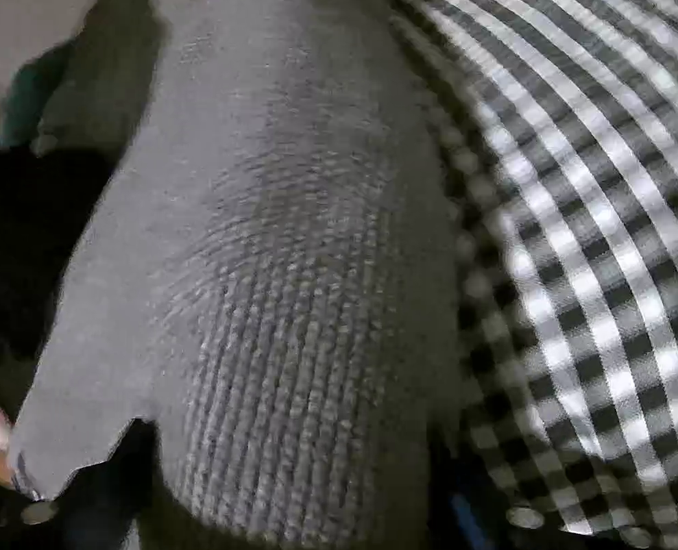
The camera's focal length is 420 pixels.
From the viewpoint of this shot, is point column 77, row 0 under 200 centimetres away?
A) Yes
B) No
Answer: A)
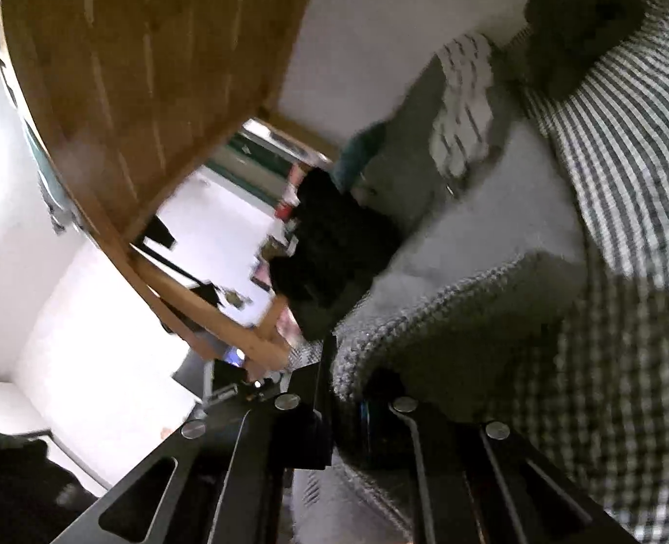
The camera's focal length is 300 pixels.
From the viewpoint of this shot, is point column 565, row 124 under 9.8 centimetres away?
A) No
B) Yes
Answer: A)
